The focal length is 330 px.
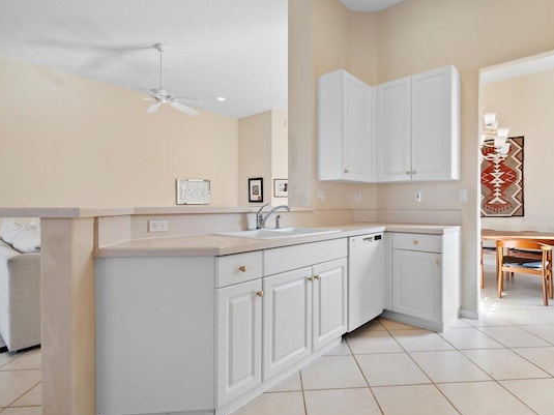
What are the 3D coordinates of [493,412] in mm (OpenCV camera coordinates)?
(1076, 1019, 1557)

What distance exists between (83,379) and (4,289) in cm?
147

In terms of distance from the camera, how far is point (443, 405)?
163 centimetres

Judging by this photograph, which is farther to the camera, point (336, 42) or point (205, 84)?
point (205, 84)

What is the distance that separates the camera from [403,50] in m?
3.34

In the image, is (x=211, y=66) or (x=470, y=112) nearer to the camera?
(x=470, y=112)

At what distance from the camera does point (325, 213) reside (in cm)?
312

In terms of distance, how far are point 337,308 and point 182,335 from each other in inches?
44.4

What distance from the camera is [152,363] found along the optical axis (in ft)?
4.94

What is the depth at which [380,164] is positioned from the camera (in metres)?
3.22

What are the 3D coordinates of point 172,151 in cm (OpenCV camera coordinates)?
(-203, -109, 658)

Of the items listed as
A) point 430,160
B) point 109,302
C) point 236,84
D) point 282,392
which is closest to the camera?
point 109,302

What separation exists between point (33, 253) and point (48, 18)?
2.83 m

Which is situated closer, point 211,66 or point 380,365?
point 380,365

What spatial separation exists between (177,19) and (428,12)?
2658 mm

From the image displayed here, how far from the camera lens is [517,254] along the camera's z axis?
3.69m

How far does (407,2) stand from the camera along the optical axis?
3.33 meters

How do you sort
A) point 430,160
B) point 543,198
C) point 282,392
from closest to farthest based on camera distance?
point 282,392 < point 430,160 < point 543,198

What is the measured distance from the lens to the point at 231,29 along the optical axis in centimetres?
394

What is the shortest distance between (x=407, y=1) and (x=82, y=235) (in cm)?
364

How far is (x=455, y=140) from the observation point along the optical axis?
9.22 feet

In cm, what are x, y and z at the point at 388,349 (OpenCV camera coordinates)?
(81, 102, 230)

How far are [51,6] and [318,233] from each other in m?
3.72
